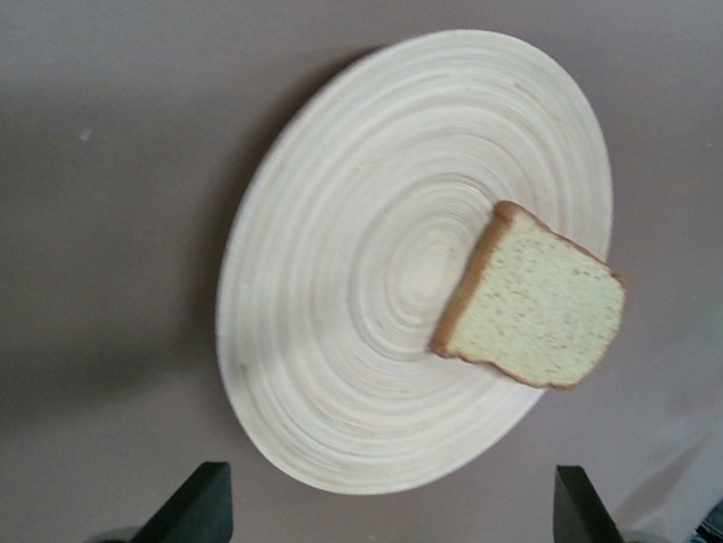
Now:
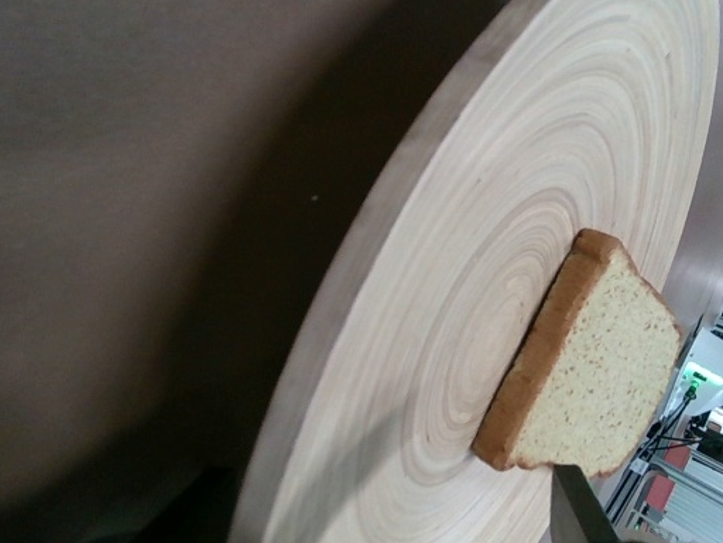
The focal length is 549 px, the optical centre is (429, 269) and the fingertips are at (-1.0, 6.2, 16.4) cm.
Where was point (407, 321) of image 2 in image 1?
[329, 241]
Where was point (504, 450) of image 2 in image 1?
[443, 344]
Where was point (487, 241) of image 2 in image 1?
[391, 203]
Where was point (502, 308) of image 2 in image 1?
[429, 249]
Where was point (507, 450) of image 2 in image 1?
[445, 343]
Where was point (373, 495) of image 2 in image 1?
[333, 341]
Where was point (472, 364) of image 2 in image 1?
[410, 282]
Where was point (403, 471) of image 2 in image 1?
[360, 338]
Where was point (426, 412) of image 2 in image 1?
[371, 304]
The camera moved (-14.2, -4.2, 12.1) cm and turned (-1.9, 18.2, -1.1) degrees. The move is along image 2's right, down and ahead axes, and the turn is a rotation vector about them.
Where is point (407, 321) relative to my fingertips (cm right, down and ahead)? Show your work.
Same point in image 1: (329, 241)
Lens distortion: small
Corrected for the turn = (329, 241) rotated by (1.9, -18.2, 1.1) degrees = (131, 214)
Parallax in x = 131 - 407 = -276 px
Pixels from centre = 131 - 429 = -298 px
Depth = (focal length * move right - pixels from centre * move ahead) / parallax = (549 * (-14.2) - (-298) * 12.1) / (-276) = (-7795.8 - (-3605.8)) / (-276) = -4190 / (-276) = 15.2 cm
Right of the camera = (x - centre x) * depth / focal length = (407 - 429) * 15.2 / 549 = -0.6 cm
Down from the camera = (y - centre y) * depth / focal length = (321 - 269) * 15.2 / 549 = 1.4 cm
Offset = (right, down, depth) - fingertips = (-0.6, 1.4, 15.2) - (-1.0, 6.2, 16.4) = (0.4, -4.8, -1.2) cm
Between the fingers? no
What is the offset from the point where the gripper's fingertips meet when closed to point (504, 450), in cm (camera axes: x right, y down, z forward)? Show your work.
Same point in image 1: (443, 344)
Lens distortion: small
Corrected for the turn = (443, 344) rotated by (1.9, -18.2, 1.1) degrees = (263, 327)
Parallax in x = 263 - 504 = -241 px
Pixels from centre = 263 - 429 = -166 px
Depth = (focal length * move right - pixels from centre * move ahead) / parallax = (549 * (-14.2) - (-166) * 12.1) / (-241) = (-7795.8 - (-2008.6)) / (-241) = -5787.2 / (-241) = 24.0 cm
Right of the camera = (x - centre x) * depth / focal length = (504 - 429) * 24.0 / 549 = 3.3 cm
Down from the camera = (y - centre y) * depth / focal length = (450 - 269) * 24.0 / 549 = 7.9 cm
Offset = (right, down, depth) - fingertips = (3.3, 7.9, 24.0) - (-1.0, 6.2, 16.4) = (4.3, 1.7, 7.6) cm
Between the fingers? no
